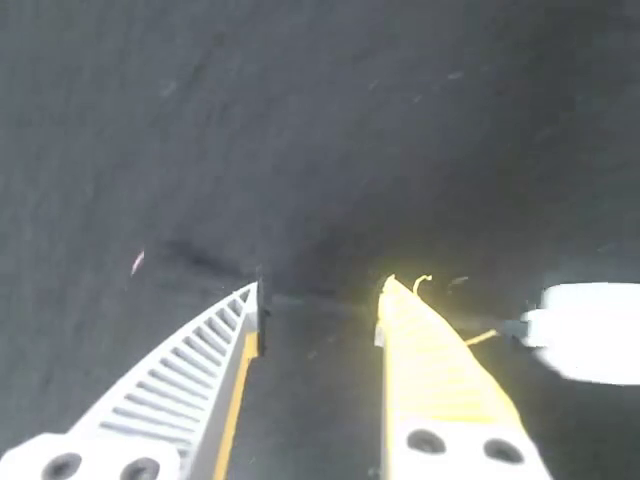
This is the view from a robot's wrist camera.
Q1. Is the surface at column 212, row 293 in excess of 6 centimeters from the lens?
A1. yes

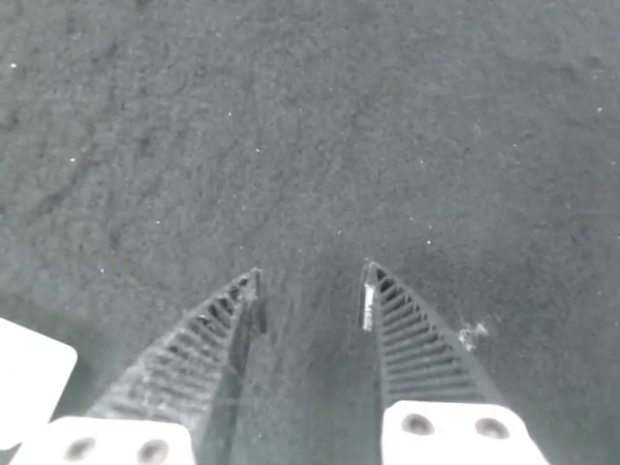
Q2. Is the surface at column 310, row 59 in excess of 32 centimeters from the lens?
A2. no

